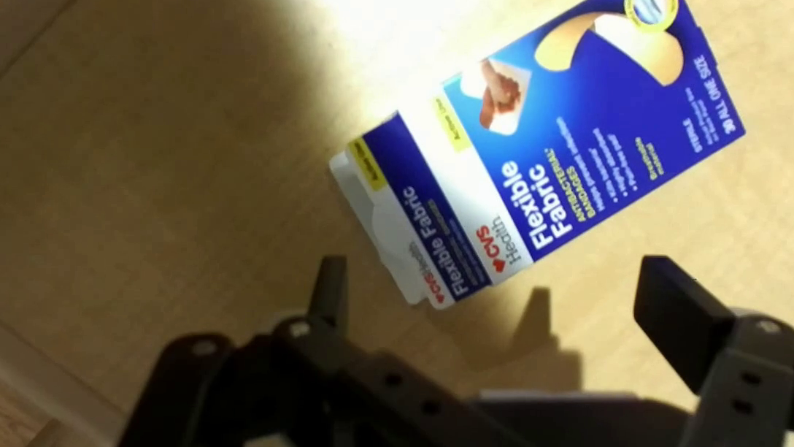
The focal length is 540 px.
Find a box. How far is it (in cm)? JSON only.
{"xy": [503, 162], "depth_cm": 18.0}
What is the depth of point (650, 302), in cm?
15.1
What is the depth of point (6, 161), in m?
0.19
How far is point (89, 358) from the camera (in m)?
0.20
